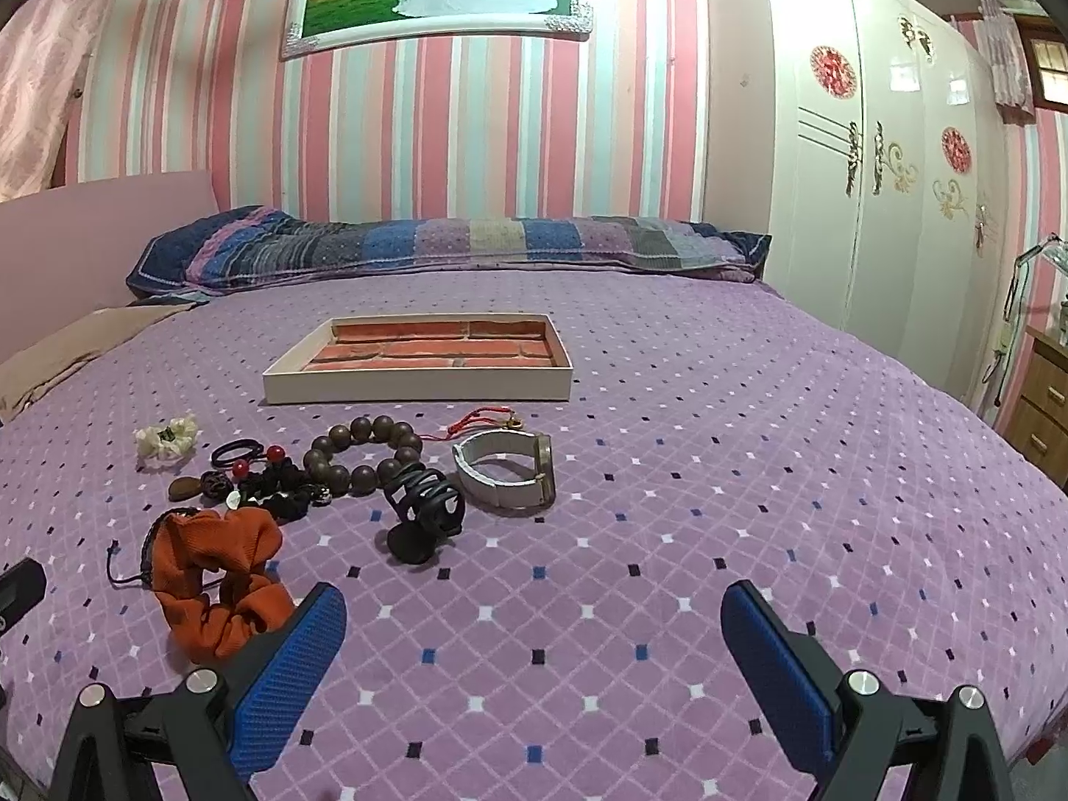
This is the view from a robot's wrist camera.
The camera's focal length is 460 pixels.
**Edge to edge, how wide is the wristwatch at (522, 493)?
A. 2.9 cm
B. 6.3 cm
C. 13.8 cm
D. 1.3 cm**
B

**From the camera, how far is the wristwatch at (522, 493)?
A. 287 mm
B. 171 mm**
A

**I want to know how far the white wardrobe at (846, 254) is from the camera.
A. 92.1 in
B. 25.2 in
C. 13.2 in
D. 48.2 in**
D

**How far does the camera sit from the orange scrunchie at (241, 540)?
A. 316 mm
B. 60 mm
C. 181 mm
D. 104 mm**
C

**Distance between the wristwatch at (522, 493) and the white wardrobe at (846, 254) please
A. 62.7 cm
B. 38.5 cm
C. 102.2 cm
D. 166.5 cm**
D

